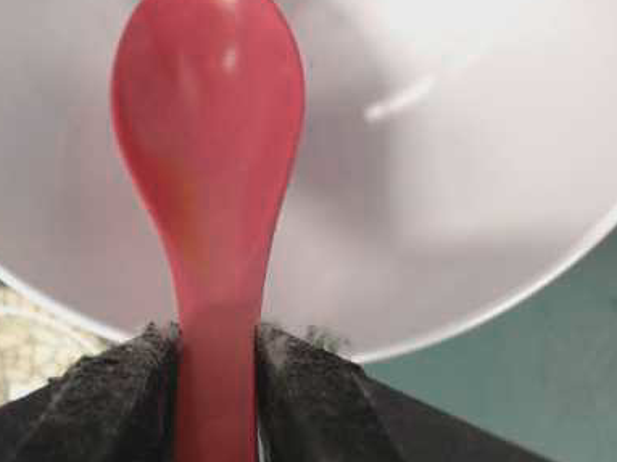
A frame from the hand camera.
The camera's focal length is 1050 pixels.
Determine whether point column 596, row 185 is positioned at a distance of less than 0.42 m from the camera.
Yes.

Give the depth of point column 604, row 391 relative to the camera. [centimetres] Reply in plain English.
The distance between the lens and point column 604, row 391 is 27.9 cm.

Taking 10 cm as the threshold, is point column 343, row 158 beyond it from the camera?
Yes.

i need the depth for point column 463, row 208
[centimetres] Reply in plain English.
The range from the camera to point column 463, row 208 is 21.1 cm.

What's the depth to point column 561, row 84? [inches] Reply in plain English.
Looking through the camera, point column 561, row 84 is about 8.1 in away.

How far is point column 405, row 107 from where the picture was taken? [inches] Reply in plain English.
From the viewpoint of this photo, point column 405, row 107 is 8.9 in away.

